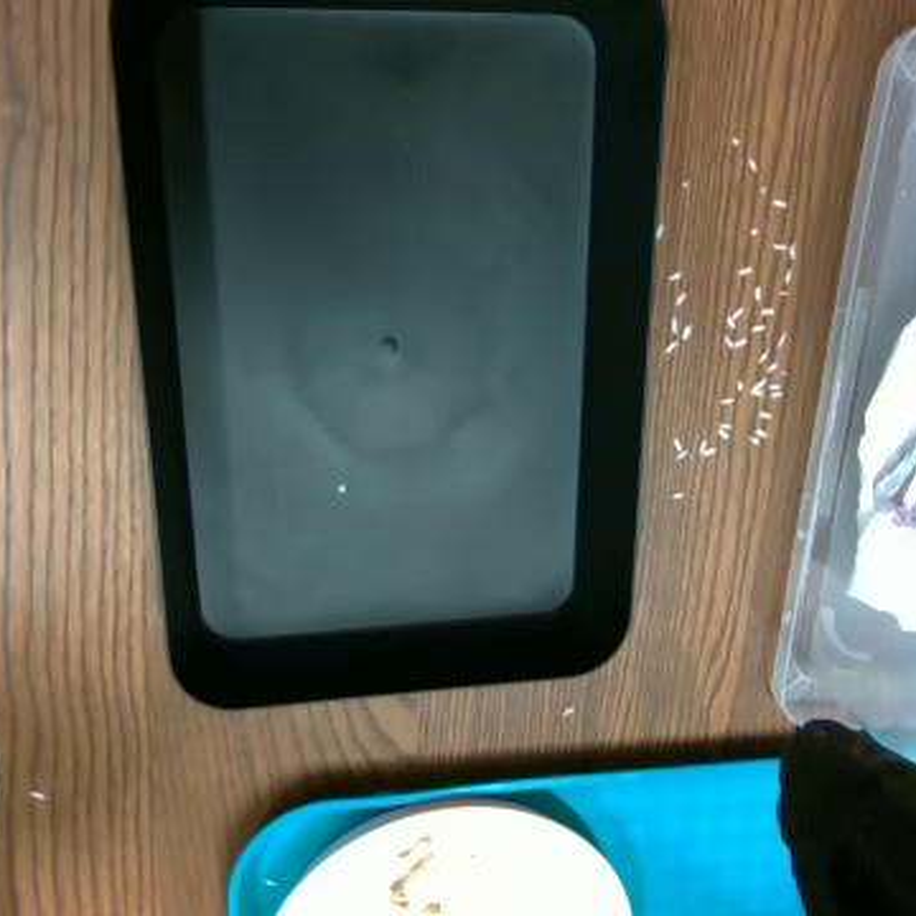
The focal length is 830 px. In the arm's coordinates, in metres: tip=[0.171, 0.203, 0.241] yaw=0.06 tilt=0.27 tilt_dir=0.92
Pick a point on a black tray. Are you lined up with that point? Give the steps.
Black tray: at (393, 153)
Going straight down, the gripper lands at: (280, 391)
Gap right in the image ≈ 0.046 m
Gap up in the image ≈ 0.091 m
Image right, in the arm's axes = (cos(yaw), sin(yaw)) = (cos(0.06), sin(0.06)) = (0.998, 0.060)
Image up, in the arm's axes = (-sin(yaw), cos(yaw)) = (-0.060, 0.998)
Move = gap right × image right + gap up × image up = 0.046 × (0.998, 0.060) + 0.091 × (-0.060, 0.998) = (0.040, 0.094) m
Target = tip + move = (0.171, 0.203) + (0.040, 0.094) = (0.211, 0.297) m
Length of the move = √(0.040² + 0.094²) = 0.102 m
Lined up (within 0.02 m)? 0.102 ≥ 0.02, so no
